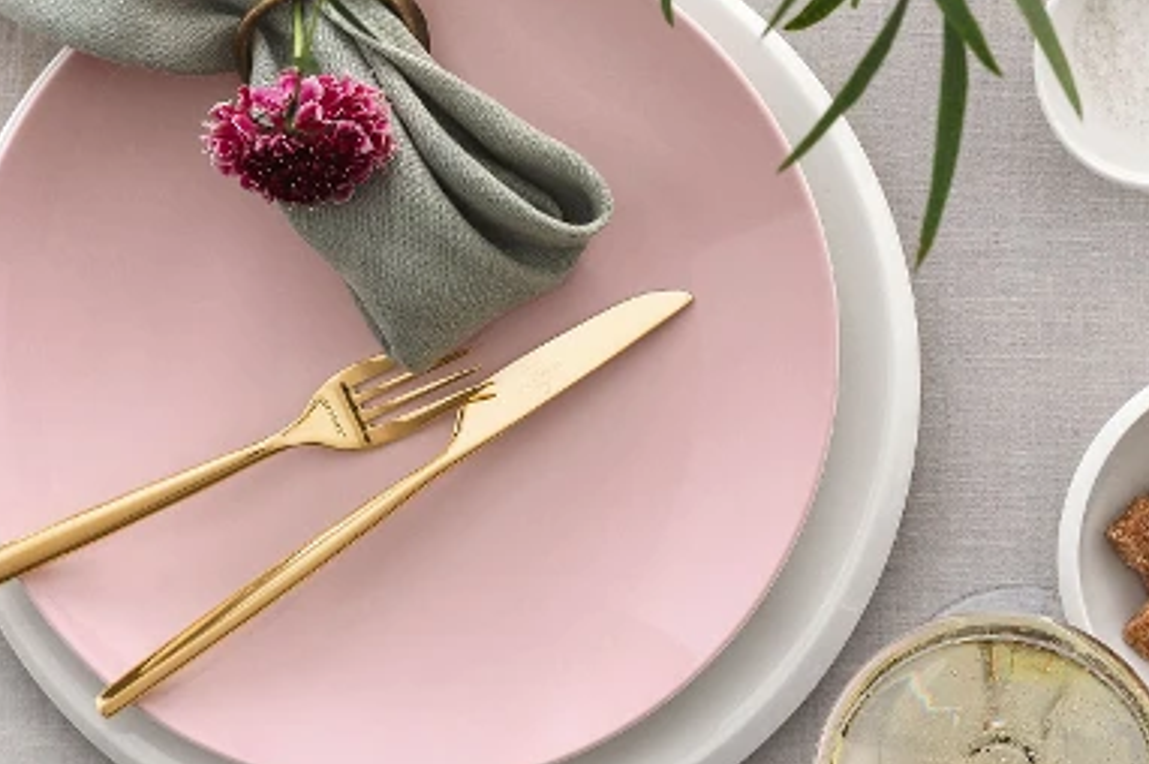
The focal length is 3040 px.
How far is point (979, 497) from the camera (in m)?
1.018
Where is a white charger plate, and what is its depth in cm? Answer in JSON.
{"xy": [693, 711], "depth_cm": 100.0}
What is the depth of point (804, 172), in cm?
98.8
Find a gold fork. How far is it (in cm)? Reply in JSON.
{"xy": [326, 425], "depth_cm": 96.9}
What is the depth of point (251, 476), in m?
0.982
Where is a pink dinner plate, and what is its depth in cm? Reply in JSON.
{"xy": [254, 323], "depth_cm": 97.9}
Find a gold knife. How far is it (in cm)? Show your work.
Position in the image: (467, 440)
Endpoints: (100, 705), (672, 290)
Apparent span = sqrt((672 - 100)^2 + (705 - 290)^2) = 707 px
True span: about 22.5 cm
Depth = focal length * true span / apparent span = 3040 * 22.5 / 707 = 96.7 cm
